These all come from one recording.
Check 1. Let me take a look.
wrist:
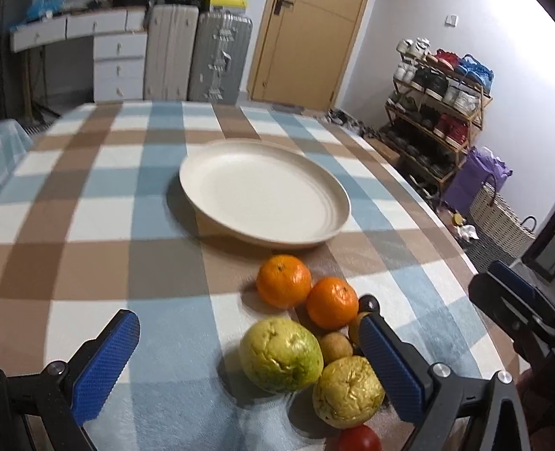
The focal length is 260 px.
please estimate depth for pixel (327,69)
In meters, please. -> 2.57
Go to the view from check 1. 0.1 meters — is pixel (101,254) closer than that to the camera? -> No
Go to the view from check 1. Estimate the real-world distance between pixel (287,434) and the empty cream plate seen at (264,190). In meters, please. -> 0.29
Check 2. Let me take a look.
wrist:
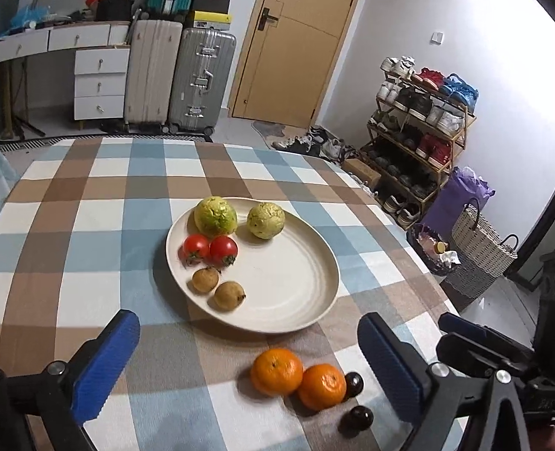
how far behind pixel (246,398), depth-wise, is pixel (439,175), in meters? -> 1.30
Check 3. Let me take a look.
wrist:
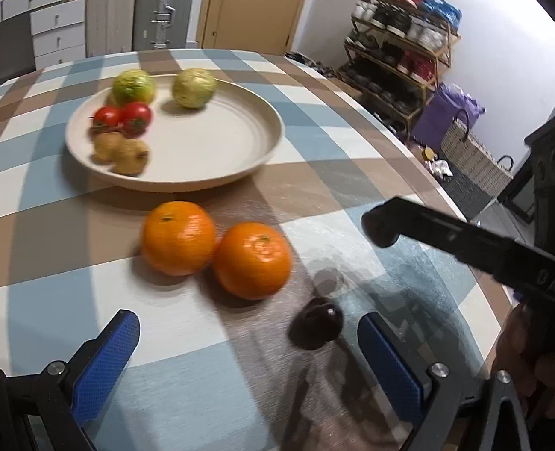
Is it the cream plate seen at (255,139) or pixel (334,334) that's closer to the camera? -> pixel (334,334)
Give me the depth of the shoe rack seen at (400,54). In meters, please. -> 1.37
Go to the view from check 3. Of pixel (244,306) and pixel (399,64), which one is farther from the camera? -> pixel (399,64)
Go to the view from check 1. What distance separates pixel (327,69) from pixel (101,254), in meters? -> 3.06
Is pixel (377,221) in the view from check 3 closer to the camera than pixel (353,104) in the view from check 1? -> Yes
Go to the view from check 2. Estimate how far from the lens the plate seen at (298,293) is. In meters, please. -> 0.33
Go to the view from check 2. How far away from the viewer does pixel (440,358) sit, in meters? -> 0.20
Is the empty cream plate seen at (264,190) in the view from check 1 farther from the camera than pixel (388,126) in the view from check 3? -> No
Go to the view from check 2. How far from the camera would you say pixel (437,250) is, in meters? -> 0.88
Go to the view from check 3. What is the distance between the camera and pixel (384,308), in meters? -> 0.20
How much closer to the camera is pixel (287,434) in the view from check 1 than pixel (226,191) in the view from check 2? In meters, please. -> 0.32
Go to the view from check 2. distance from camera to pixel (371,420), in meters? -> 0.20
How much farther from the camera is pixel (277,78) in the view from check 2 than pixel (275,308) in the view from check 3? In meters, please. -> 2.34
